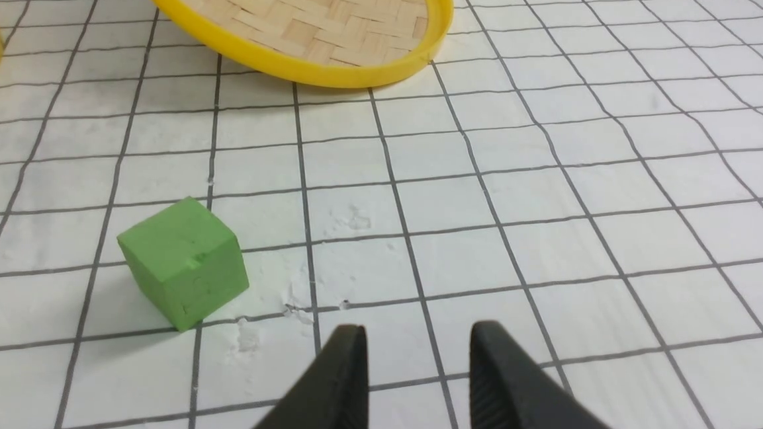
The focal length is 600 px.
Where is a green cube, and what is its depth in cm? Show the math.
Location: (179, 246)
Edges: (157, 213), (216, 309)
Size in the image = √((216 - 157)² + (309 - 213)²) = 113 px
Physical size ≈ 4.7 cm
Distance from the camera = focal length · physical size / size in the image = 600 · 4.7 / 113 = 25.0 cm
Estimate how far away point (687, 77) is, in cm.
40.6
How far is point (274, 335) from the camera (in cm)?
24.9
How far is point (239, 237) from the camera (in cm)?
28.8
